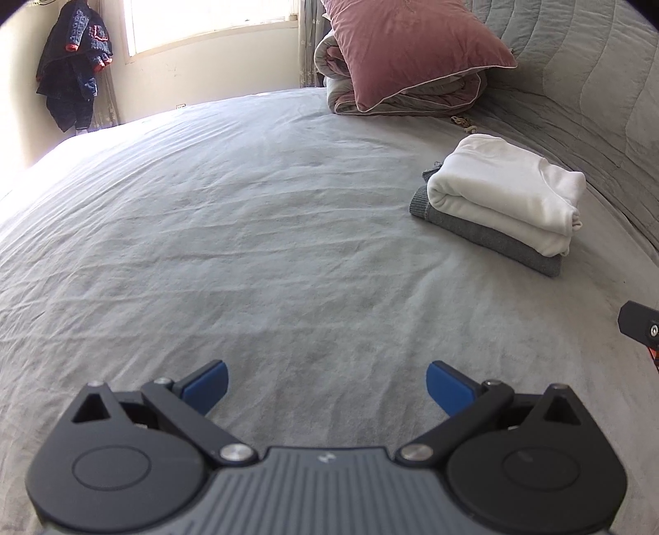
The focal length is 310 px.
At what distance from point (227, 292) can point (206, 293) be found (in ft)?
0.068

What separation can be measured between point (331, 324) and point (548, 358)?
0.192 metres

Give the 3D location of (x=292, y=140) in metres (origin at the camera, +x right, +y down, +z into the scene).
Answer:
(-0.074, -0.319, 0.601)

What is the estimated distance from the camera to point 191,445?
0.202 feet

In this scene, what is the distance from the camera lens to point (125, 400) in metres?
0.081

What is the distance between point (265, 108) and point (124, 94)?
2.021m

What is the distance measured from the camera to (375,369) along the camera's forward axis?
0.709 feet

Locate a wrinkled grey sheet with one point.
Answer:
(230, 230)

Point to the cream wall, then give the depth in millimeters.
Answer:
[213,86], 1947 millimeters

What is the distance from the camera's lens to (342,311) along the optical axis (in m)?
0.260

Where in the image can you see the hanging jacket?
[72,62]

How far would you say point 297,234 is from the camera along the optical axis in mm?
350

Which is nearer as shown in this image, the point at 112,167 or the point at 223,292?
the point at 223,292

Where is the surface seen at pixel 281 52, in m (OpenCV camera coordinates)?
(-0.355, -1.830, 1.836)

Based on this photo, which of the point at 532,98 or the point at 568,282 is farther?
the point at 532,98

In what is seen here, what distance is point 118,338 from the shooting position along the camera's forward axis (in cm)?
24.0

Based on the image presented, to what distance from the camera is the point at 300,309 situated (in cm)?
26.3

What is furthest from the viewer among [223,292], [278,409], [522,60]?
[522,60]

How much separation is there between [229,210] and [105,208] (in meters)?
0.290

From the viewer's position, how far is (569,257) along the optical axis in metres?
0.304
